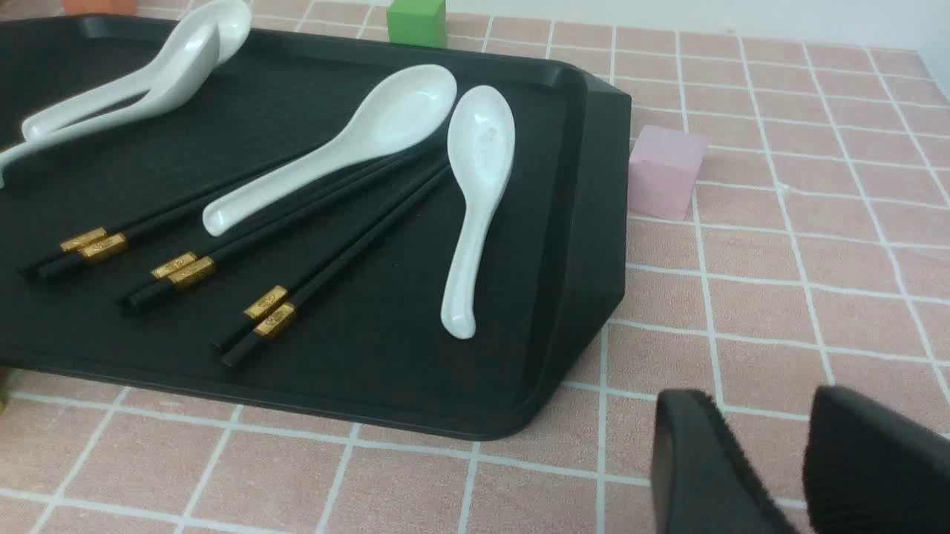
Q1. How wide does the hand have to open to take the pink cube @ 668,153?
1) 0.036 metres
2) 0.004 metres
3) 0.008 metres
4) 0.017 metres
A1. 1

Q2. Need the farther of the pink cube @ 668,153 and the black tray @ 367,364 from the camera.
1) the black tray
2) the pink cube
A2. 2

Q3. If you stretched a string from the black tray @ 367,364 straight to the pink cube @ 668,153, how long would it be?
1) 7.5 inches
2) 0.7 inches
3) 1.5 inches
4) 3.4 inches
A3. 1

